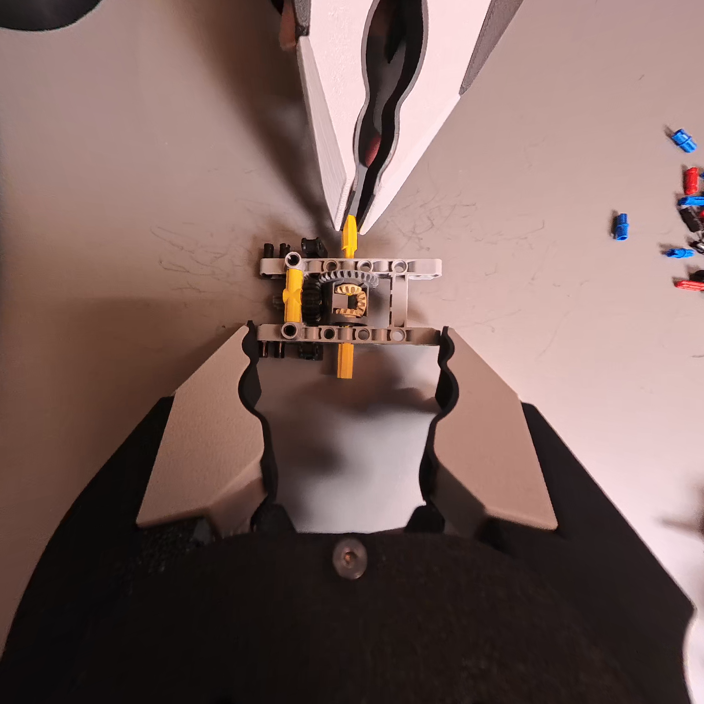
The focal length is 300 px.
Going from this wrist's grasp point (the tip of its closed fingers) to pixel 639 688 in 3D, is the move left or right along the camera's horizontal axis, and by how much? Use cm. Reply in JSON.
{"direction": "right", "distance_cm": 3.9}

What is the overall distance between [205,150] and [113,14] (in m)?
0.085

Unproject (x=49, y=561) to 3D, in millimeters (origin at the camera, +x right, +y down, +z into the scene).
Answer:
(-54, 37, 53)

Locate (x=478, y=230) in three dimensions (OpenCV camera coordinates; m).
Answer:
(0.072, -0.069, 0.168)

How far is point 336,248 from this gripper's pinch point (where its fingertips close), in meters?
0.042

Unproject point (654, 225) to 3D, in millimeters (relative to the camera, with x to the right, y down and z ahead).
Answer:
(183, -77, 179)

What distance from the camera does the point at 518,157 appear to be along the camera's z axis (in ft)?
0.567

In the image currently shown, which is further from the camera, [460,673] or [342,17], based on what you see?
[342,17]

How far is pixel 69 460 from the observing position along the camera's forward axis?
0.455 feet

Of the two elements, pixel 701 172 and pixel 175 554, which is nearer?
pixel 175 554

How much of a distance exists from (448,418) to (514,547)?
0.107 feet

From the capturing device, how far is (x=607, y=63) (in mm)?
183

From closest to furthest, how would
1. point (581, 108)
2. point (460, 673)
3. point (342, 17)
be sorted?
point (460, 673) < point (342, 17) < point (581, 108)

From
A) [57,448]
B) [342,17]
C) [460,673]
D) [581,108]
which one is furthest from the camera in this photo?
[581,108]

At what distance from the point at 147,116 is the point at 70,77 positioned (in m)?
0.040

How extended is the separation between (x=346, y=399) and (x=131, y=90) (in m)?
0.195

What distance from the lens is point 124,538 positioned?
0.182 ft

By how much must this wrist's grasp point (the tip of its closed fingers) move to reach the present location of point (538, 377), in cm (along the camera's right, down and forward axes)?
(10.5, 2.9, 1.3)

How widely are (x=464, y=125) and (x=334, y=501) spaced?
0.724ft

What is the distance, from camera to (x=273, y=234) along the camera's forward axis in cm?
15.6

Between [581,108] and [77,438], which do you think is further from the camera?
[581,108]

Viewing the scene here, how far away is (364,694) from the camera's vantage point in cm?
3.7

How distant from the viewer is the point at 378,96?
0.169 metres

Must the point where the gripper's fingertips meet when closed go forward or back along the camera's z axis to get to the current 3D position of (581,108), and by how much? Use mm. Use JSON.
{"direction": "forward", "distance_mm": 26}

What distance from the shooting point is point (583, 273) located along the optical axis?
0.565 feet

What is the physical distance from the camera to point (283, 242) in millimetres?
156

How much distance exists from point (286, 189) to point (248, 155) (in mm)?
26
